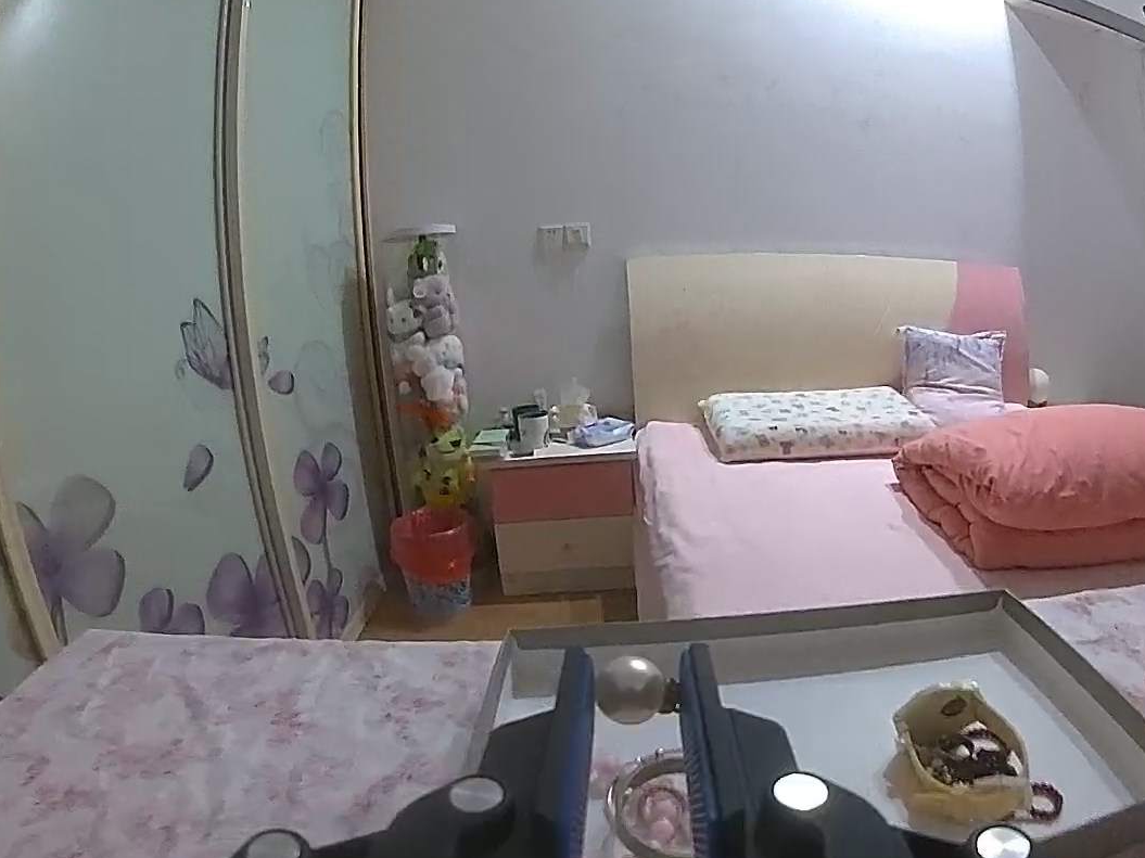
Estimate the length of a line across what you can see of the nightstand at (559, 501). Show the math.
True size ≈ 46.0 cm
Edges: (556, 443), (565, 591)
Size in the image = √((565 - 556)² + (591 - 443)²) = 148 px
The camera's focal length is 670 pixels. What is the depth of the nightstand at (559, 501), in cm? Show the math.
Depth = focal length · true size / size in the image = 670 · 46.0 / 148 = 208.2 cm
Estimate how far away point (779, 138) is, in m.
1.97
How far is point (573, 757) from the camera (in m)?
0.09
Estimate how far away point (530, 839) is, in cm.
7.4
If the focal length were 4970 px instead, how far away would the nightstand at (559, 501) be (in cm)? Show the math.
Depth = focal length · true size / size in the image = 4970 · 46.0 / 148 = 1544.7 cm
